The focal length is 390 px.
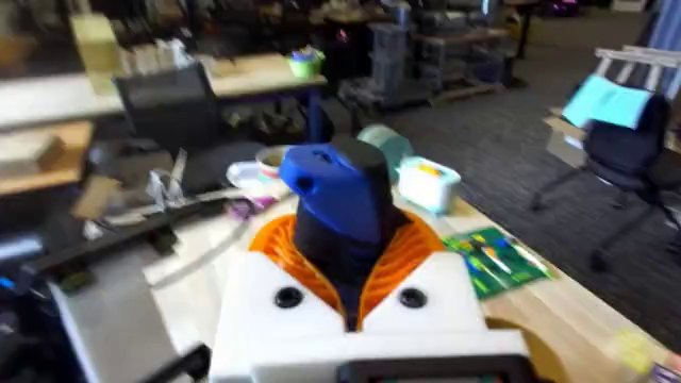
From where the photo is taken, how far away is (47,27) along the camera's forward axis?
302.9 centimetres

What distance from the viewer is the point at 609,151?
1.94m

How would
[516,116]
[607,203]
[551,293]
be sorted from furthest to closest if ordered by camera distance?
[516,116], [607,203], [551,293]

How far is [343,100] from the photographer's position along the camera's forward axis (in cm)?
373.0

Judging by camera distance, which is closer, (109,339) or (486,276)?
(109,339)

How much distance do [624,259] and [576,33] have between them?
4199 mm

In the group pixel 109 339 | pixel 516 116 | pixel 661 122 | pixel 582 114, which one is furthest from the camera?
pixel 516 116

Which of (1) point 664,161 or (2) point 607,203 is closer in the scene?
(1) point 664,161

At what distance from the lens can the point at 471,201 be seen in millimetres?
2463

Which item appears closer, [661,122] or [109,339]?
[109,339]

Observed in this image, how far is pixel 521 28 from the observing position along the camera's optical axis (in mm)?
4605

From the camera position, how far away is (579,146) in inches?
109.61

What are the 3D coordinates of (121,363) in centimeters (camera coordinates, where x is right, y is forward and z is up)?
(-16.2, 28.1, -12.9)

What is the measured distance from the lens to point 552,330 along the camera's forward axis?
580 millimetres

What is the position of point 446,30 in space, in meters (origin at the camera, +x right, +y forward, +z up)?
(1.029, 3.958, 1.585)

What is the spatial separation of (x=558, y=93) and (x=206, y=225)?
446.3 centimetres

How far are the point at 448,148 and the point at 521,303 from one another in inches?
101.54

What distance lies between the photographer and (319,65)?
2.20 metres

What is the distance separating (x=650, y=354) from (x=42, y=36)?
3978 mm

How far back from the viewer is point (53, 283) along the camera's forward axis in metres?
0.26

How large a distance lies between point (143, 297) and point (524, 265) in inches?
24.38

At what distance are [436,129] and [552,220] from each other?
1.39 meters

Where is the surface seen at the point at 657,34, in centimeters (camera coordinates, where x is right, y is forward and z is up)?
(250.6, 312.5, 121.9)
